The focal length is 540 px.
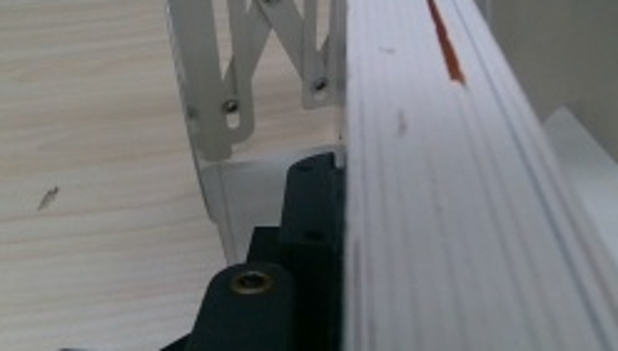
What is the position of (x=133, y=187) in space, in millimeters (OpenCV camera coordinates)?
(-91, 7, 286)

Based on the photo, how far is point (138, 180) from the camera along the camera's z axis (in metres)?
0.288

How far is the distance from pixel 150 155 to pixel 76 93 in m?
0.077

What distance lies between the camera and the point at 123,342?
22.7 cm

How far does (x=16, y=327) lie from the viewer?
231mm

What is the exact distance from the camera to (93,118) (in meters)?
0.321

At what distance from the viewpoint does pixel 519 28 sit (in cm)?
25.4

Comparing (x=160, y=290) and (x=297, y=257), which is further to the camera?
(x=160, y=290)

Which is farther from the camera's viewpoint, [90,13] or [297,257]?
[90,13]

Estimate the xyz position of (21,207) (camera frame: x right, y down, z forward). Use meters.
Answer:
(-0.144, 0.016, 0.275)

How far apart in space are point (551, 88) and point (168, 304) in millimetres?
197

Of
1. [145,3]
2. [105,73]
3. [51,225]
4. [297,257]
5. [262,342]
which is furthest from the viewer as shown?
[145,3]

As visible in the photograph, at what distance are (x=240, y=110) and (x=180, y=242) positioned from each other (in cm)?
7.3

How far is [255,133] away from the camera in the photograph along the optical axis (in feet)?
1.030

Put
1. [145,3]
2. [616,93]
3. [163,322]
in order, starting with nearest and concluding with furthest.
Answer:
[163,322], [616,93], [145,3]

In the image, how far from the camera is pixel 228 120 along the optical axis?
285 millimetres

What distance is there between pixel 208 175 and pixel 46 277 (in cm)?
9.0

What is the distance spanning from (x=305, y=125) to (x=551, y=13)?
0.145 metres

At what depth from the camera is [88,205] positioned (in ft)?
0.908

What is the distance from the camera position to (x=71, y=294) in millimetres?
242

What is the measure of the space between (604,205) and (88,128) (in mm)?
289

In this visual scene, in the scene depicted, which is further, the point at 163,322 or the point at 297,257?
the point at 163,322

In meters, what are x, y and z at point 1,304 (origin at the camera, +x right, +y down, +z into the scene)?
(-0.133, 0.056, 0.238)
